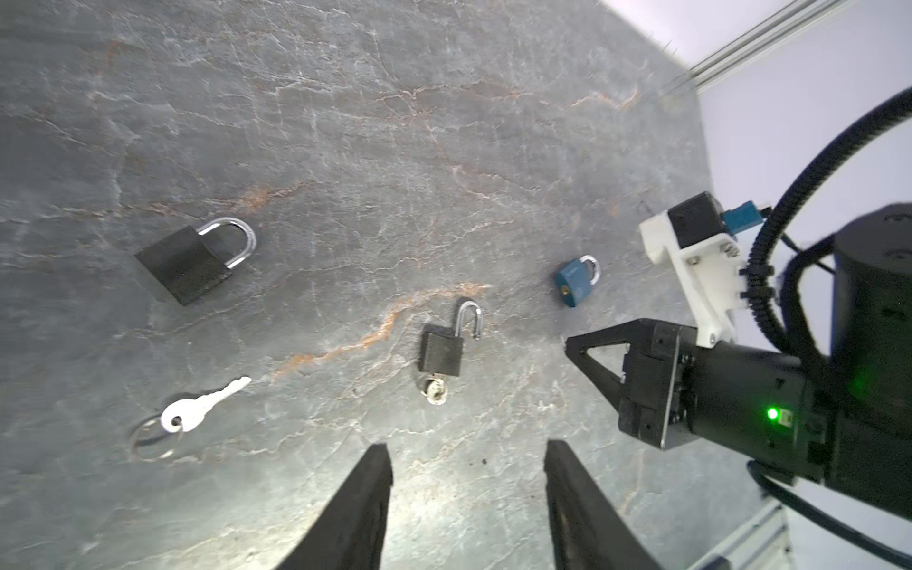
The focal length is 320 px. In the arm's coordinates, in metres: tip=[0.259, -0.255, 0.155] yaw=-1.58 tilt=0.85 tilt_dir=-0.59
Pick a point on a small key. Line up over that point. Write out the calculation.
Small key: at (182, 416)
Where the gripper would land: (344, 406)
Gap right in the image ≈ -0.083 m
Gap up in the image ≈ 0.002 m
Image right, in the arm's axes = (cos(yaw), sin(yaw)) = (cos(-1.58), sin(-1.58)) = (-0.009, -1.000)
Image up, in the arm's axes = (-sin(yaw), cos(yaw)) = (1.000, -0.009)
Move = gap right · image right + gap up · image up = -0.083 · (-0.009, -1.000) + 0.002 · (1.000, -0.009) = (0.003, 0.083) m
Target = tip + move = (0.259, -0.255) + (0.003, 0.083) = (0.262, -0.172) m
Length of the move = √(0.003² + 0.083²) = 0.083 m
Lined up before moving (within 0.02 m)? 0.083 ≥ 0.02, so no
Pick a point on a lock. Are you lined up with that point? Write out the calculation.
Lock: at (178, 260)
Where the gripper would land: (344, 406)
Gap right in the image ≈ -0.094 m
Gap up in the image ≈ 0.078 m
Image right, in the arm's axes = (cos(yaw), sin(yaw)) = (cos(-1.58), sin(-1.58)) = (-0.009, -1.000)
Image up, in the arm's axes = (-sin(yaw), cos(yaw)) = (1.000, -0.009)
Move = gap right · image right + gap up · image up = -0.094 · (-0.009, -1.000) + 0.078 · (1.000, -0.009) = (0.079, 0.093) m
Target = tip + move = (0.259, -0.255) + (0.079, 0.093) = (0.338, -0.162) m
Length of the move = √(0.079² + 0.093²) = 0.122 m
Lined up (within 0.02 m)? 0.122 ≥ 0.02, so no
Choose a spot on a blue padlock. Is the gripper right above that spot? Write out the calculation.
Blue padlock: at (574, 280)
Where the gripper would land: (344, 406)
Gap right in the image ≈ 0.212 m
Gap up in the image ≈ 0.100 m
Image right, in the arm's axes = (cos(yaw), sin(yaw)) = (cos(-1.58), sin(-1.58)) = (-0.009, -1.000)
Image up, in the arm's axes = (-sin(yaw), cos(yaw)) = (1.000, -0.009)
Move = gap right · image right + gap up · image up = 0.212 · (-0.009, -1.000) + 0.100 · (1.000, -0.009) = (0.098, -0.213) m
Target = tip + move = (0.259, -0.255) + (0.098, -0.213) = (0.357, -0.468) m
Length of the move = √(0.098² + (-0.213)²) = 0.234 m
Lined up (within 0.02 m)? 0.234 ≥ 0.02, so no
